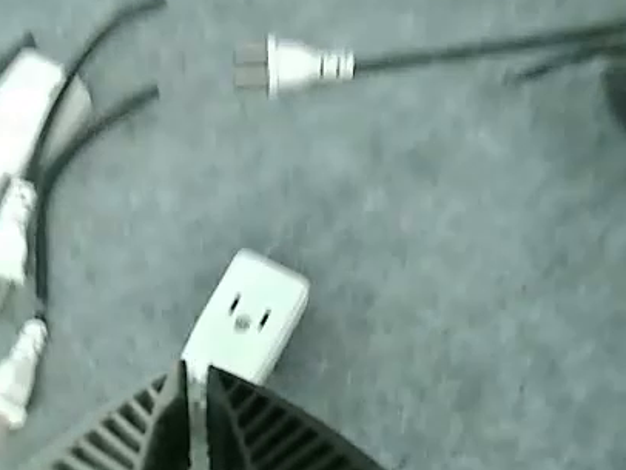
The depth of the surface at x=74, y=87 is 27 cm.
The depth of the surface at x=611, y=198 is 29 cm.
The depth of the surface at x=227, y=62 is 29 cm.
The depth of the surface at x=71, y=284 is 26 cm.
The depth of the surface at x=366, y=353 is 26 cm.
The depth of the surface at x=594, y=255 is 28 cm.
